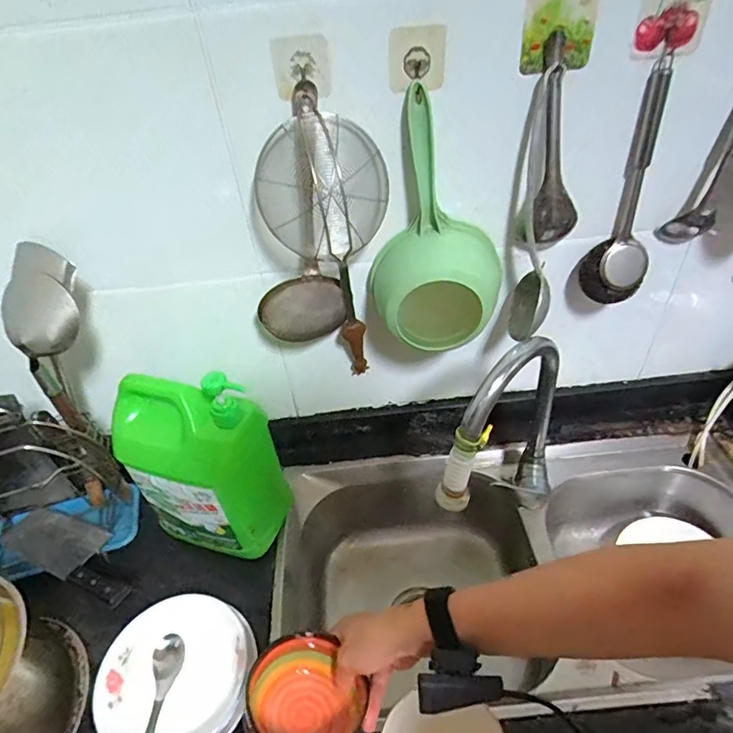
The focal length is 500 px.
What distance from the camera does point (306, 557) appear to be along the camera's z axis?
0.829 metres

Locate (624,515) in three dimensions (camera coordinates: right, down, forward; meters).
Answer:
(0.466, 0.269, 0.910)

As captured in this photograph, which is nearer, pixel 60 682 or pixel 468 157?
pixel 60 682

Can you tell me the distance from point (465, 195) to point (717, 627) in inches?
25.97

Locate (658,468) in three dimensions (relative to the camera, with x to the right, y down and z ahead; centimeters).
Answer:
(49.0, 17.0, 84.3)

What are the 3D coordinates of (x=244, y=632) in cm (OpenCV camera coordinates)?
(-15.2, 33.0, 62.5)

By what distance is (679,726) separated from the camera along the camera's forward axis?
1.845ft

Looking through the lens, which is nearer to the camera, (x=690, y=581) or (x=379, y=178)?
(x=690, y=581)

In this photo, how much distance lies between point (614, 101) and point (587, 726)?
2.561ft

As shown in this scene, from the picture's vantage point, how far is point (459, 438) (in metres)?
0.552

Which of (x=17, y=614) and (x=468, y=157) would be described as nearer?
(x=17, y=614)

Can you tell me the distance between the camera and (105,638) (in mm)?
724

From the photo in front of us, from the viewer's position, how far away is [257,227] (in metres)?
0.641

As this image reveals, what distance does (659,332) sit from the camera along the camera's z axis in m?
0.832

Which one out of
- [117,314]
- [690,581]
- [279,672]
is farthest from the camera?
[117,314]

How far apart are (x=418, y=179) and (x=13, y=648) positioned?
69.1cm

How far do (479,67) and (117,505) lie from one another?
814mm

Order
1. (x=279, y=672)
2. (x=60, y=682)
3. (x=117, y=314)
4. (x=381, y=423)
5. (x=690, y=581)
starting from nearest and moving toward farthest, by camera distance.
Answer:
(x=690, y=581) < (x=279, y=672) < (x=60, y=682) < (x=117, y=314) < (x=381, y=423)

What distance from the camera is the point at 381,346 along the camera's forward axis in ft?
2.591

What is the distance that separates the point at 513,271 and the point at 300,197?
1.036 feet

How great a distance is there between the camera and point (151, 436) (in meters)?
0.635

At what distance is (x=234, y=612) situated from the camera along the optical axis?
25.29 inches

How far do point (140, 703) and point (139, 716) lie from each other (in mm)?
15
